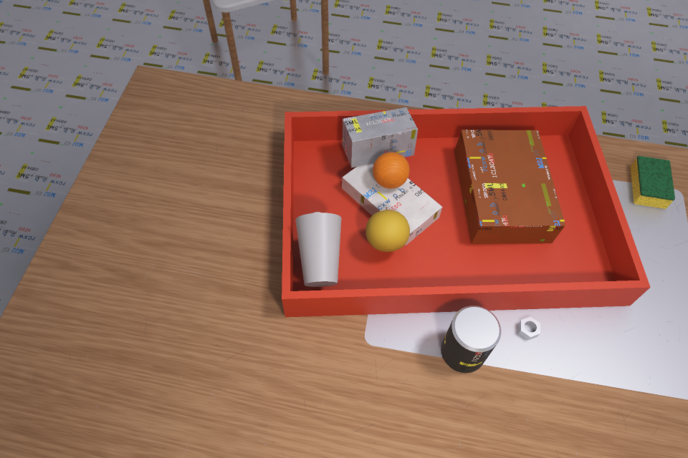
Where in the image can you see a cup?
[319, 247]

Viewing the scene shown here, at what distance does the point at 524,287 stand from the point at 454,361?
0.17m

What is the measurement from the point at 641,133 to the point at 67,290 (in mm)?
2201

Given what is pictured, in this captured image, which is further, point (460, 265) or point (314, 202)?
point (314, 202)

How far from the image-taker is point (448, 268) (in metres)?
1.02

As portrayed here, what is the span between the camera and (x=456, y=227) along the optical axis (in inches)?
42.00

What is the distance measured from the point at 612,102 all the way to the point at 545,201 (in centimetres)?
164.8

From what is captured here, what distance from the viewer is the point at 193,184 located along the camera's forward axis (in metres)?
1.11

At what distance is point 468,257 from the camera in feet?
3.39

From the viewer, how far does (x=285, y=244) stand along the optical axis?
95.9 cm

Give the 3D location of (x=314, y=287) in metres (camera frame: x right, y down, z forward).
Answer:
(-0.052, 0.102, 0.998)

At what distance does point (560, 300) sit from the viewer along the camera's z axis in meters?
0.96

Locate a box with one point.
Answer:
[378,136]

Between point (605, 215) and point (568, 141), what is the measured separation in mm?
209

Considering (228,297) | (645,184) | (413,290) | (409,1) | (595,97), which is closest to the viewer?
(413,290)

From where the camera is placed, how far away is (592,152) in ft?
3.57

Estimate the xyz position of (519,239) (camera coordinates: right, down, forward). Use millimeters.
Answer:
(318, 19, 1033)

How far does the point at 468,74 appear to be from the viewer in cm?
247.0

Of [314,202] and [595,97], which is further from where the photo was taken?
[595,97]
